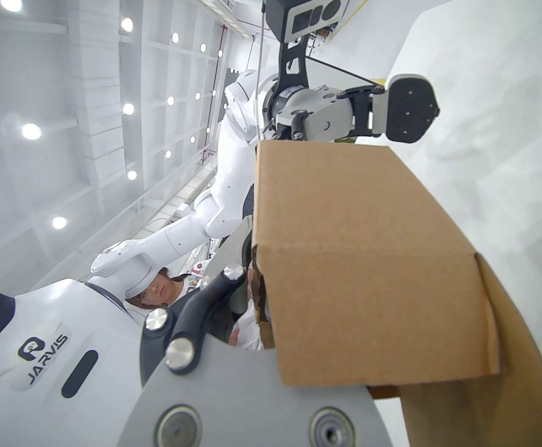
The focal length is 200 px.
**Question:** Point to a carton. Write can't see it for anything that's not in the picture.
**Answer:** column 360, row 275

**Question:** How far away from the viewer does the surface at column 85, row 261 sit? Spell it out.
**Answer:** Thirteen feet

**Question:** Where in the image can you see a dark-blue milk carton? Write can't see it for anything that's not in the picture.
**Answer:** can't see it

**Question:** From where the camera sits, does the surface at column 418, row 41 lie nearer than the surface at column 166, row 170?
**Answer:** Yes

